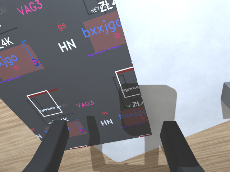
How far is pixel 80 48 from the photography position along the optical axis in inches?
5.54

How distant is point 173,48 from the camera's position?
5.96 inches

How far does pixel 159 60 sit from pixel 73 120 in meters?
0.132

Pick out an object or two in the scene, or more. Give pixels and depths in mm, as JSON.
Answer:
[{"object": "book", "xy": [70, 70], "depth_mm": 154}]

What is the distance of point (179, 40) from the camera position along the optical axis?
0.481ft

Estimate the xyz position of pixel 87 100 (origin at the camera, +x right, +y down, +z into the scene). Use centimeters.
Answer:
(-3.3, 1.7, 17.7)

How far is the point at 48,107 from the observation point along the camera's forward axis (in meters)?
0.185

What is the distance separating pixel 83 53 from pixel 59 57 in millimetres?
25

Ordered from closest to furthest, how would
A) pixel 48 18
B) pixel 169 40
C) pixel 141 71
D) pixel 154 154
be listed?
pixel 48 18
pixel 169 40
pixel 141 71
pixel 154 154

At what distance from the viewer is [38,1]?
11.9 cm

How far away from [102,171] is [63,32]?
0.899ft

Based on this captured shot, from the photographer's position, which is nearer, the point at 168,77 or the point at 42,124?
the point at 168,77

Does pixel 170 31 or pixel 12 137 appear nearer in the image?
pixel 170 31

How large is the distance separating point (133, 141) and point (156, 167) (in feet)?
0.304

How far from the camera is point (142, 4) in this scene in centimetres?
13.0

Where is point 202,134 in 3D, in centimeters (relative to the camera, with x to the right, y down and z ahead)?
(13.4, 7.5, 22.7)

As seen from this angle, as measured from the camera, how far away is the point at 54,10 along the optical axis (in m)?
0.123

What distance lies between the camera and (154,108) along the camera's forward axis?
0.649 ft
